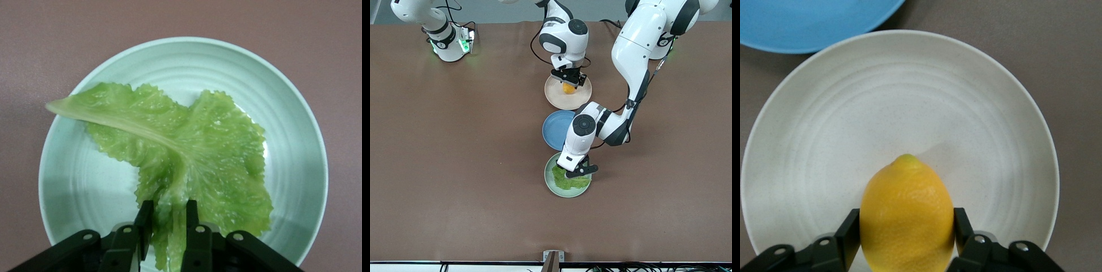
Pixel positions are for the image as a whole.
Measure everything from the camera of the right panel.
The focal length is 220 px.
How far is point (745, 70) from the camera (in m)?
0.175
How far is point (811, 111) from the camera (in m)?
0.159
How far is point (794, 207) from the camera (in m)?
0.164
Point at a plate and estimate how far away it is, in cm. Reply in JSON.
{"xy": [910, 95], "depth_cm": 17.1}
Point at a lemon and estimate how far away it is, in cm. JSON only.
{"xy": [907, 210], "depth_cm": 12.4}
